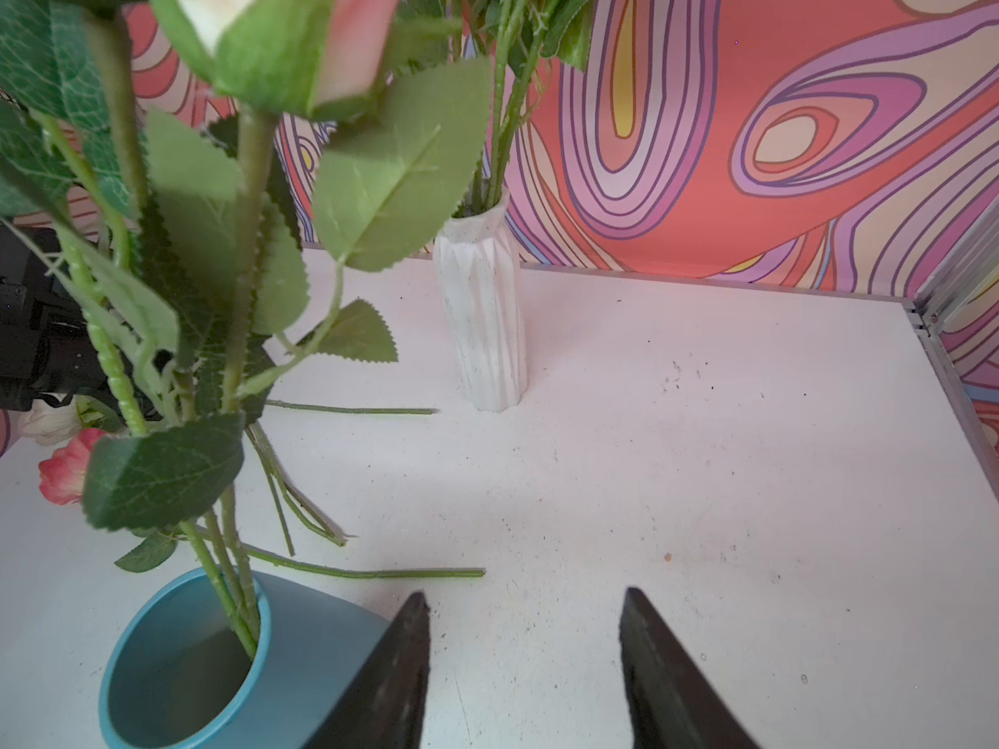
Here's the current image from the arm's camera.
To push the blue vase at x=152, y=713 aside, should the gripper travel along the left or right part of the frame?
left
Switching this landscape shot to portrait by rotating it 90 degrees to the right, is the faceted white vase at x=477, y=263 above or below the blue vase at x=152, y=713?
below
